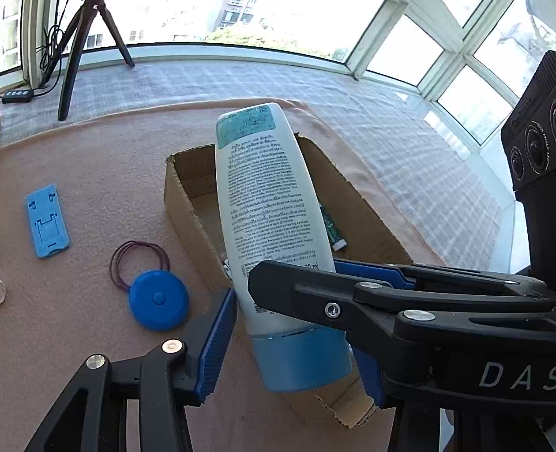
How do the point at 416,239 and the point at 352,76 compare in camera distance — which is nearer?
the point at 416,239

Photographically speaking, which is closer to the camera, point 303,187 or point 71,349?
point 303,187

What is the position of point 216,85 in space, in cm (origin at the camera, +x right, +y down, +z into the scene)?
(-11.3, -25.3, 43.8)

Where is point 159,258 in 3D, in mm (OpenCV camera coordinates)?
(-107, 29, 227)

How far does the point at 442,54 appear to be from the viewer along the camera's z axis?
101.2 centimetres

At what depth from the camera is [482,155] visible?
1104mm

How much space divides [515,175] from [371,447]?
0.257 m

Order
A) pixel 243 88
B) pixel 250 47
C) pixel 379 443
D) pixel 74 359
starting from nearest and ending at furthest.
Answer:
pixel 74 359 < pixel 379 443 < pixel 243 88 < pixel 250 47

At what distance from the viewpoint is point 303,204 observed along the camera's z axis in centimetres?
11.7

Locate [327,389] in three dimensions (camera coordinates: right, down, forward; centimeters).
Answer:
(4.3, 14.6, 20.8)

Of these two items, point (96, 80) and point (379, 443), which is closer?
point (379, 443)

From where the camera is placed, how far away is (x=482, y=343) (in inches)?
1.32

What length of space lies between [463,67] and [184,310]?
1.643 metres

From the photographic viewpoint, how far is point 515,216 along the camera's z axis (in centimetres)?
83.2

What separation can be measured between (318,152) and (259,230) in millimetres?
212

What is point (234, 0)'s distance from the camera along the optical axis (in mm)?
432

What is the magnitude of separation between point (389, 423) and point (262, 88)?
0.569m

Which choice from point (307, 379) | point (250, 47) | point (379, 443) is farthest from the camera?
point (250, 47)

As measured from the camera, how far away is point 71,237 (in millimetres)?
198

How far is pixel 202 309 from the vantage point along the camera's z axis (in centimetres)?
21.6

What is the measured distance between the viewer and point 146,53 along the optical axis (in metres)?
0.402

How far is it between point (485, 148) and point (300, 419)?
1514 millimetres

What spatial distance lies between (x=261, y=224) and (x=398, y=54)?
3.849 ft
